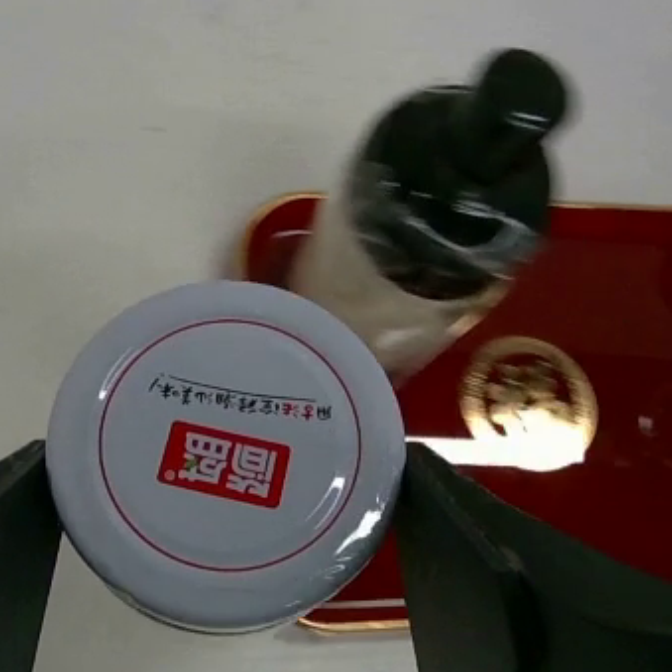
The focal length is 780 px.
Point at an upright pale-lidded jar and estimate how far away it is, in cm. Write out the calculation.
Location: (226, 443)
Endpoints: (101, 330), (349, 578)
Span in pixels = sqrt((349 - 101)^2 + (578 - 330)^2) = 351 px
Actual span: about 6.1 cm
Distance = focal length * actual span / span in pixels = 780 * 6.1 / 351 = 13.6 cm
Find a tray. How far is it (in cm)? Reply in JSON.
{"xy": [661, 341], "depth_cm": 33.1}
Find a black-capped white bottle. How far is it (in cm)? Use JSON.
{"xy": [435, 205], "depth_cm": 20.2}
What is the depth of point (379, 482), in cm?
12.8
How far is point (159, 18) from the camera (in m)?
0.344
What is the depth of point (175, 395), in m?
0.134
